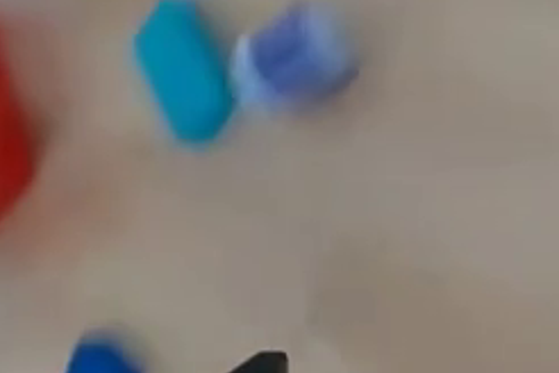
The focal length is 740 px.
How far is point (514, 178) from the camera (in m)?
0.255
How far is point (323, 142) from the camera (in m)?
0.301
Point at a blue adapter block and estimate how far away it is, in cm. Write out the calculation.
Pixel: (178, 48)
Edges: (154, 10), (218, 133)
Size in the image = √((218 − 154)² + (133 − 10)²) = 139 px
Physical size ≈ 6.6 cm
Distance = focal length × physical size ÷ size in the image = 740 × 6.6 ÷ 139 = 35.1 cm
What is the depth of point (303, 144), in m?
0.307
